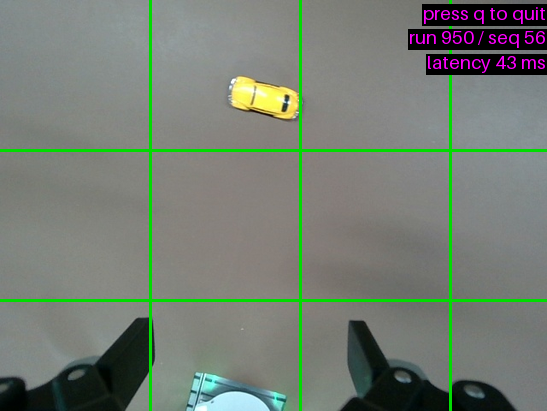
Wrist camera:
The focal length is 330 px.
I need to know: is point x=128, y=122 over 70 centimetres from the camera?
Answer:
No.
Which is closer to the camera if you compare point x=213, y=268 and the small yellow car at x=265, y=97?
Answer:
The small yellow car at x=265, y=97.
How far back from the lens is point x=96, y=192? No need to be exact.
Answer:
Roughly 59 centimetres.
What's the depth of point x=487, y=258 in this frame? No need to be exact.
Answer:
Roughly 57 centimetres.
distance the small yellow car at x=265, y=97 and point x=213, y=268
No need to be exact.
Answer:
Roughly 32 centimetres.
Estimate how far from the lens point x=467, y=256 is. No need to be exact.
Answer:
Roughly 57 centimetres.
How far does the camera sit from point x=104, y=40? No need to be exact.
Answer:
Roughly 52 centimetres.
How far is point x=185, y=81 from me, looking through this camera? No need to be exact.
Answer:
Roughly 53 centimetres.
